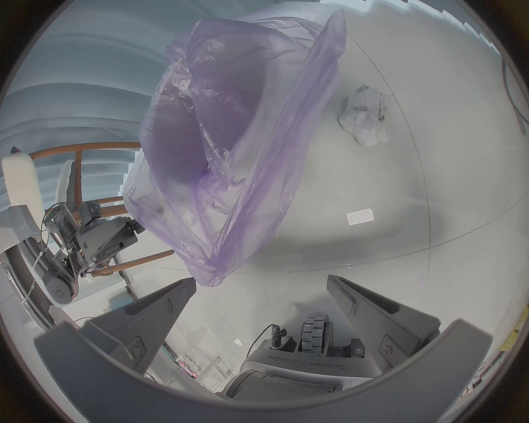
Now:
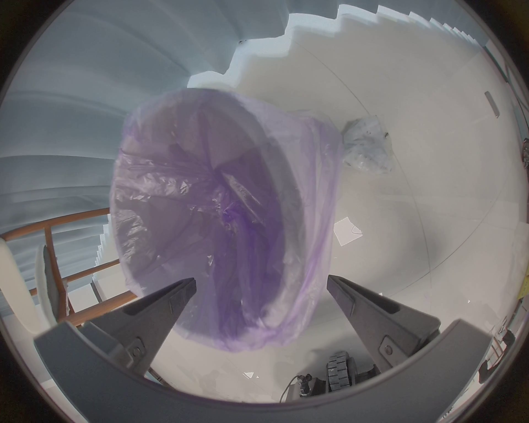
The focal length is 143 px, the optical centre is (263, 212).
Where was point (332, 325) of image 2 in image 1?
[319, 276]
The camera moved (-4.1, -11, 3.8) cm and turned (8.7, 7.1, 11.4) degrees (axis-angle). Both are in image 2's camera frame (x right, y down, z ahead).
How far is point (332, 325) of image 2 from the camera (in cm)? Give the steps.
Same point in image 1: (319, 276)
Lens distortion: too large to triangulate
Depth by eye ≈ 29.2 cm
